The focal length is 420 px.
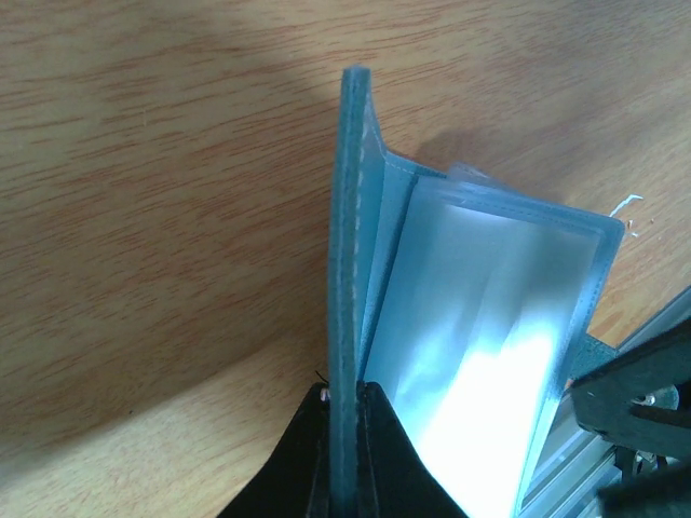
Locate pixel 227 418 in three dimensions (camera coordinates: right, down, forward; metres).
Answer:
(-0.031, 0.043, 0.112)

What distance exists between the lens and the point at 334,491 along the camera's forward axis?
0.070 m

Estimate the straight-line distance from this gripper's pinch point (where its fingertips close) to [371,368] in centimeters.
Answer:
2.7

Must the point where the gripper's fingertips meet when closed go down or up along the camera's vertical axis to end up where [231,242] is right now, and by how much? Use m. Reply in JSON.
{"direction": "up", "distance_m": 0.037}

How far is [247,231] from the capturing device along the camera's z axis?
102 millimetres

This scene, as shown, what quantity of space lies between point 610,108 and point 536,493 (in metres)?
0.194

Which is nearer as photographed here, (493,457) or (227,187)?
(227,187)

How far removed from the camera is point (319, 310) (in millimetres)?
118

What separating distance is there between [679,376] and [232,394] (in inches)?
4.68

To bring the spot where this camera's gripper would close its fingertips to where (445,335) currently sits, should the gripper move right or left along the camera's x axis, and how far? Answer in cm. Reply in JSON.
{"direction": "right", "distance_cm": 2.8}

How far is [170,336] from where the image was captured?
0.322ft

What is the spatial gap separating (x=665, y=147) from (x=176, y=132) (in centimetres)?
22.3

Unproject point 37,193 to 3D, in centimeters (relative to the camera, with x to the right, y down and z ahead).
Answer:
(-5.7, -1.2, 7.8)

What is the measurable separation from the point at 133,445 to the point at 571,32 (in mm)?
183

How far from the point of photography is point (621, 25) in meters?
0.158

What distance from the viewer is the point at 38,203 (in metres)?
0.078

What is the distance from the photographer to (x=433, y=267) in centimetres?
11.4

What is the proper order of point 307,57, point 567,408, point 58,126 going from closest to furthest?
point 58,126
point 307,57
point 567,408

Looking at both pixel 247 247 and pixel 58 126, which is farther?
pixel 247 247

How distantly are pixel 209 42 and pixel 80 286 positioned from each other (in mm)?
57

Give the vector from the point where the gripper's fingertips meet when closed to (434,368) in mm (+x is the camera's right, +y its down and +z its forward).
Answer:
(25, -3, 21)

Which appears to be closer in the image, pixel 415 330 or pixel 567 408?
pixel 415 330

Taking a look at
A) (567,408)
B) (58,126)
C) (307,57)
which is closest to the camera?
(58,126)

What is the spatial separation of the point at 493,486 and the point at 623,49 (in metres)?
0.166

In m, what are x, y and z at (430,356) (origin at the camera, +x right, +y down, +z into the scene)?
(0.024, 0.028, 0.116)

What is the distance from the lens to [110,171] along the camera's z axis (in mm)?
83

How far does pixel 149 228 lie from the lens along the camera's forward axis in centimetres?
9.0
